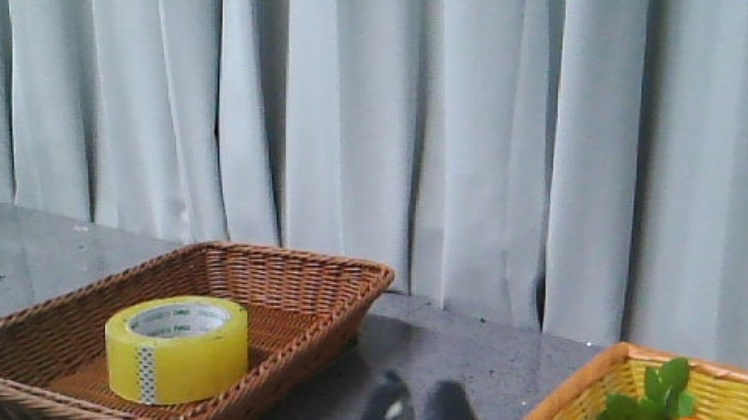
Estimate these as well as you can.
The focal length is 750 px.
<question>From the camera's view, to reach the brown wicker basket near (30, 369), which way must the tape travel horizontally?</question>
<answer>Left.</answer>
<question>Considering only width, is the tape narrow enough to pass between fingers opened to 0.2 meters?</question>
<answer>Yep.</answer>
